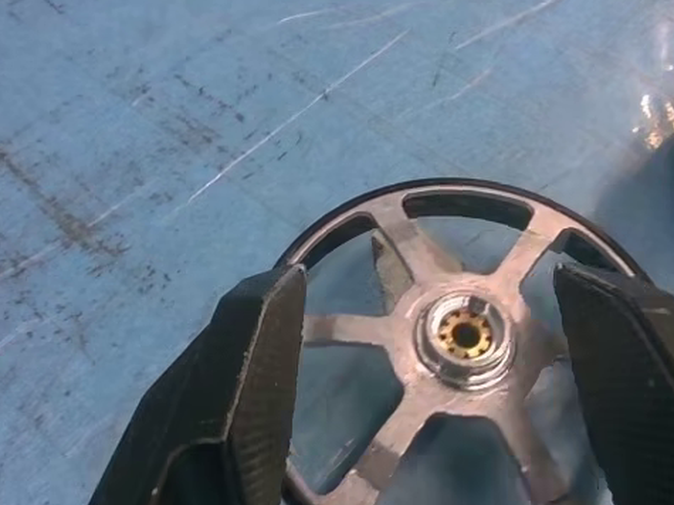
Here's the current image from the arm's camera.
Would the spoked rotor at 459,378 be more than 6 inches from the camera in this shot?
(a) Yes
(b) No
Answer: b
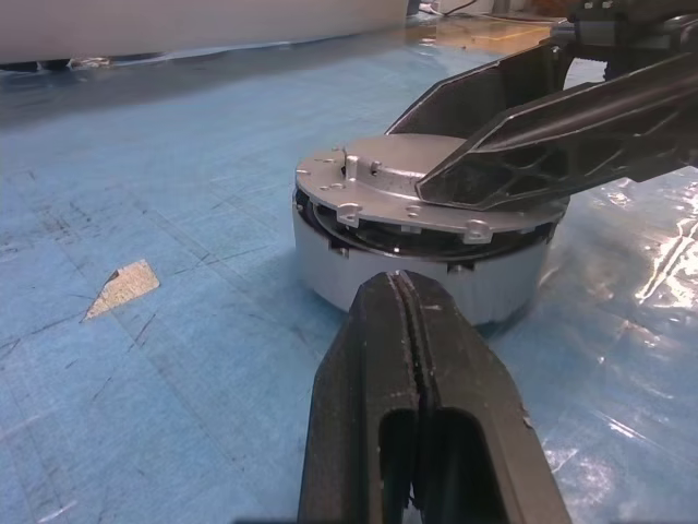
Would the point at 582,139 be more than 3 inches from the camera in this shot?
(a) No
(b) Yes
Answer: b
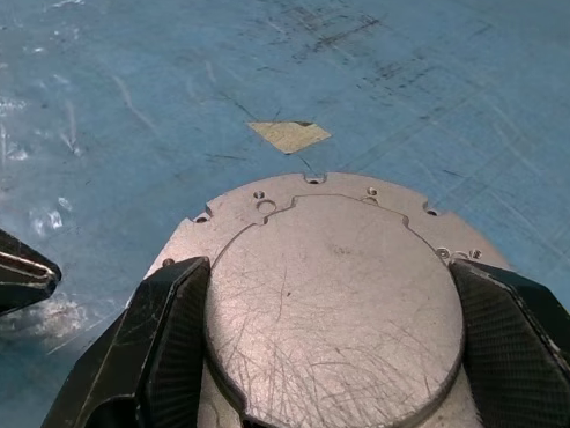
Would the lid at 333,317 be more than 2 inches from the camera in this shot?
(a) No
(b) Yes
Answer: b
